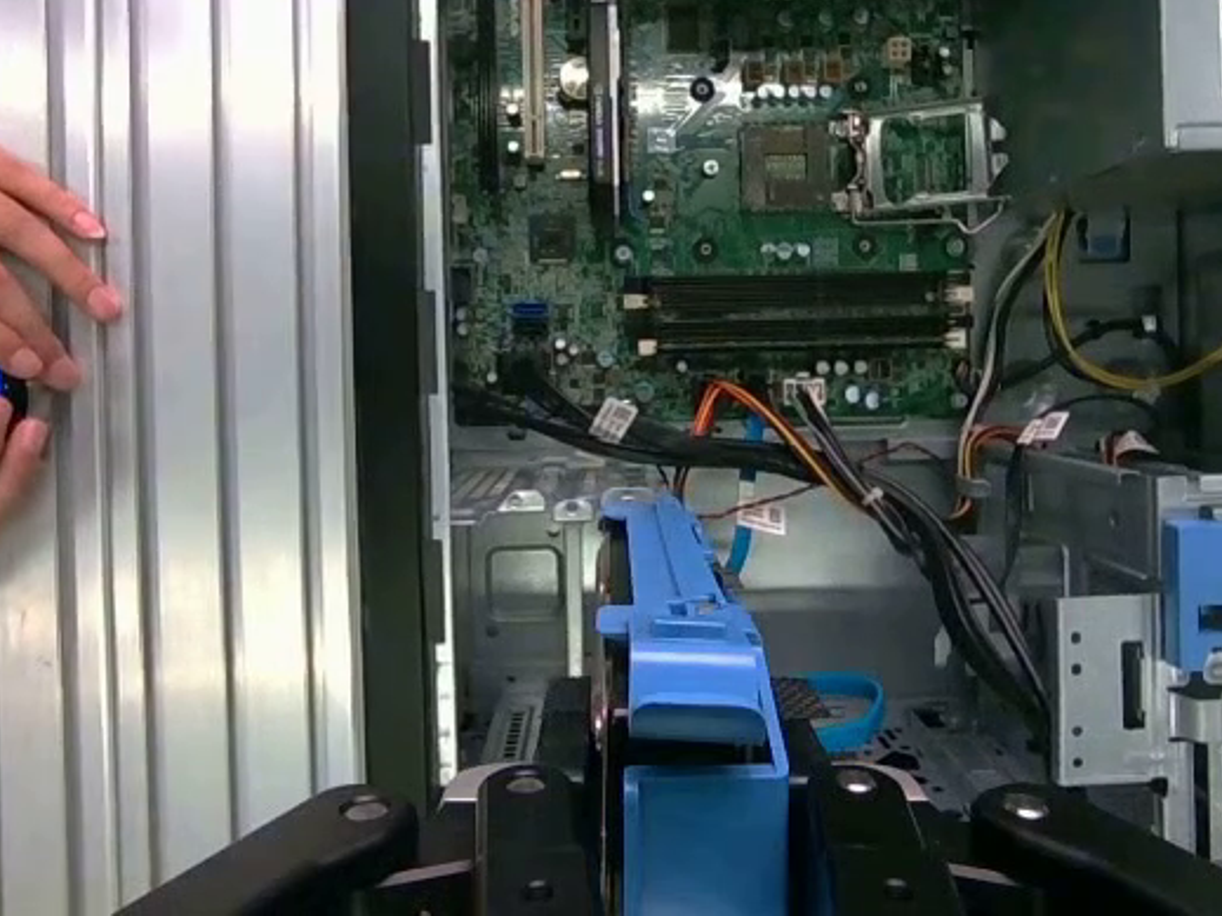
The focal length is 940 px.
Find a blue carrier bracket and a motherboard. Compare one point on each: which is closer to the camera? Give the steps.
Blue carrier bracket: at (705, 815), depth ≈ 11.7 cm
Motherboard: at (721, 156), depth ≈ 43.9 cm
Comparison: 11.7 < 43.9
Closer: blue carrier bracket
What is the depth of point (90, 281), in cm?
44.2
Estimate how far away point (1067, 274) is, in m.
0.45
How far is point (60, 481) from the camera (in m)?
0.45
